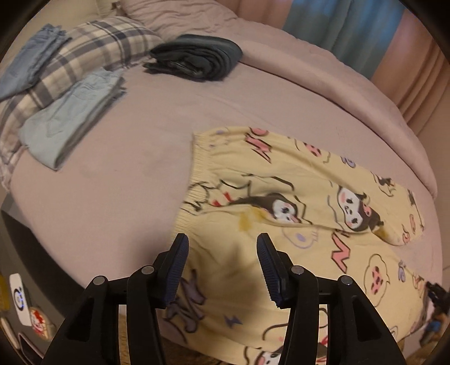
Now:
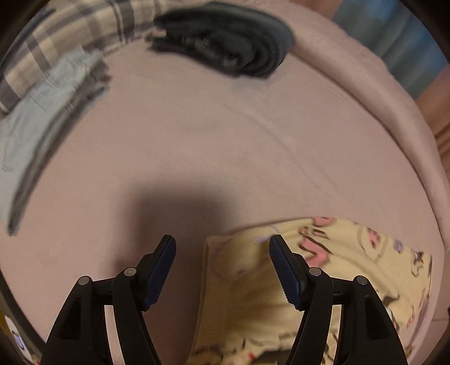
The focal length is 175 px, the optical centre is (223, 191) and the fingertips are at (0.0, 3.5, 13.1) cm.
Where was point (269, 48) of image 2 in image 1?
[220, 61]
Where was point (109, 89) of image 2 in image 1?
[126, 93]
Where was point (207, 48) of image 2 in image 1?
[184, 67]
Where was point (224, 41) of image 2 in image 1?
[193, 61]
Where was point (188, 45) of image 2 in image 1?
[172, 67]
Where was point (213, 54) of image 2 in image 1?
[188, 70]
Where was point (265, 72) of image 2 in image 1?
[219, 76]
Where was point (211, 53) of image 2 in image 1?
[186, 69]
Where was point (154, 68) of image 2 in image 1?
[152, 81]
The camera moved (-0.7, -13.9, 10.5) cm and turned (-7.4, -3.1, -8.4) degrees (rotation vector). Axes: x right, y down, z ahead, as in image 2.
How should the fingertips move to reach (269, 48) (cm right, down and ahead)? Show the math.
Match in image 1: (220, 61)
Lens distortion: too large to triangulate
Depth by eye ≈ 16.8 cm
Right of the camera ≈ 6.2 cm
Down from the camera ≈ -19.1 cm
From the fingertips = (right, down, depth) − fingertips = (6.2, -19.1, 16.8) − (0.0, 3.5, 13.1) = (6.2, -22.6, 3.7) cm
Between the fingers? no
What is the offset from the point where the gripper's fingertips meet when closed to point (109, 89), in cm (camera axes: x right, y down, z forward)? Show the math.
Match in image 1: (126, 93)
Lens distortion: large, but it has little effect on this depth
With the camera's turn undone = (126, 93) rotated by (7.4, 3.1, 8.4) degrees = (148, 50)
Shift in x = 148 − 109 = 39 px
Pixels from centre = 148 − 223 = -75 px
Depth = (focal length × move right − pixels from centre × move ahead) / shift = (175 × (-0.7) − (-75) × 10.5) / 39 = (-122.5 − (-787.5)) / 39 = 665 / 39 = 17.1 cm
Right of the camera ≈ -15.7 cm
Down from the camera ≈ -14.1 cm
From the fingertips = (right, down, depth) − fingertips = (-15.7, -14.1, 17.1) − (0.0, 3.5, 13.1) = (-15.7, -17.6, 4.0) cm
Between the fingers? no
